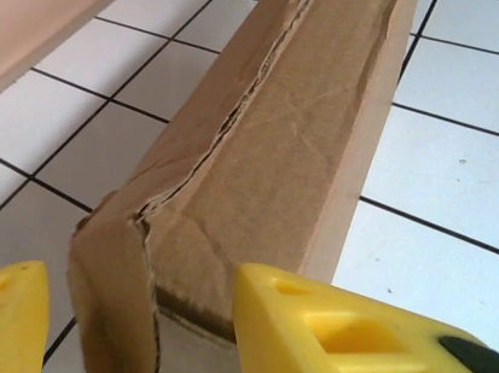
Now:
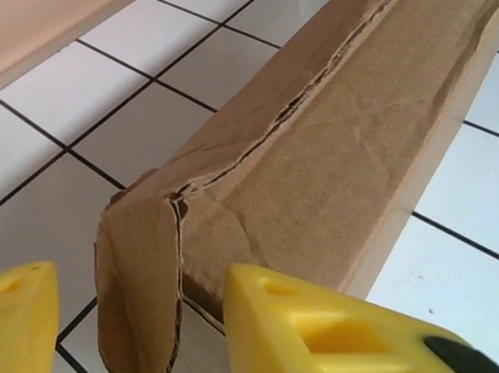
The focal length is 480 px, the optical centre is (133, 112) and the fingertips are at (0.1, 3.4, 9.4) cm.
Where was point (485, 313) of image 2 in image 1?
[439, 286]
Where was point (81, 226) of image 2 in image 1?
[53, 253]
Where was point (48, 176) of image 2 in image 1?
[14, 207]
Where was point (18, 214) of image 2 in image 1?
out of view
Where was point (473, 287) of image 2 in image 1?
[426, 264]
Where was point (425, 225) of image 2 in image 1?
[374, 208]
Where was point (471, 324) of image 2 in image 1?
[429, 300]
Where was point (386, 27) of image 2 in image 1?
[307, 26]
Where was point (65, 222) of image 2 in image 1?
[35, 250]
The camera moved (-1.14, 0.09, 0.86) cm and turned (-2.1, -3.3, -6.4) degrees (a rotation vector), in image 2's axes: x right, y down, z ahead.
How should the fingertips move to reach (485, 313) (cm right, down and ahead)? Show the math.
Same point in image 1: (439, 286)
Lens distortion: small
Without the rotation = (439, 286) rotated by (2.1, 3.3, 6.4) degrees = (453, 308)
Parallax in x = 453 - 485 = -32 px
Pixels from centre = 453 - 133 = 320 px
Depth = (focal length × move right - pixels from centre × move ahead) / parallax = (480 × (-1.14) - 320 × 0.86) / (-32) = (-547.2 - 275.2) / (-32) = -822.4 / (-32) = 25.7 cm
Right of the camera ≈ 19.1 cm
Down from the camera ≈ 10.9 cm
From the fingertips = (right, down, depth) - fingertips = (19.1, 10.9, 25.7) - (0.1, 3.4, 9.4) = (19.0, 7.5, 16.3) cm
Between the fingers? no
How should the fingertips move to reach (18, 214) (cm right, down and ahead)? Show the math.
Same point in image 1: out of view, so can't triangulate
Depth ≈ 32.2 cm
Right of the camera = (x - centre x) × depth / focal length = (18 - 133) × 32.2 / 480 = -7.7 cm
Down from the camera = (y - centre y) × depth / focal length = (214 - 112) × 32.2 / 480 = 6.8 cm
From the fingertips = (right, down, depth) - fingertips = (-7.7, 6.8, 32.2) - (0.1, 3.4, 9.4) = (-7.8, 3.4, 22.8) cm
Between the fingers? no
